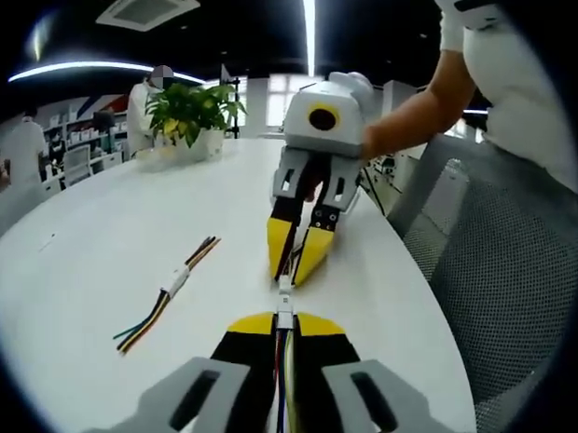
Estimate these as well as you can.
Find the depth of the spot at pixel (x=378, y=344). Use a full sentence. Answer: In camera coordinates, the spot at pixel (x=378, y=344) has a depth of 10.7cm.
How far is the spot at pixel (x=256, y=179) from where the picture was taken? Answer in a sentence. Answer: The camera's distance to the spot at pixel (x=256, y=179) comes out to 44.9cm.
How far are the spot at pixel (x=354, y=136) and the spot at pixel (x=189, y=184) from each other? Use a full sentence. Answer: The actual distance between the spot at pixel (x=354, y=136) and the spot at pixel (x=189, y=184) is close to 37.4cm.
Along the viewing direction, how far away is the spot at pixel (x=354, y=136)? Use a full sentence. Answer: Along the camera's viewing axis, the spot at pixel (x=354, y=136) is 15.1cm out.
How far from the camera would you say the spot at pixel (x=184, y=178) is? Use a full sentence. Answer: The distance from the camera to the spot at pixel (x=184, y=178) is 45.2cm.
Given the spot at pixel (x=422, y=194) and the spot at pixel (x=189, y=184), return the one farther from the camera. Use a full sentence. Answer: Depth comparison of the spot at pixel (x=422, y=194) and the spot at pixel (x=189, y=184): the farther is the spot at pixel (x=189, y=184).
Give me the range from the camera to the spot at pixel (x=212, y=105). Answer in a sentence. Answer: The camera's distance to the spot at pixel (x=212, y=105) comes out to 56.5cm.
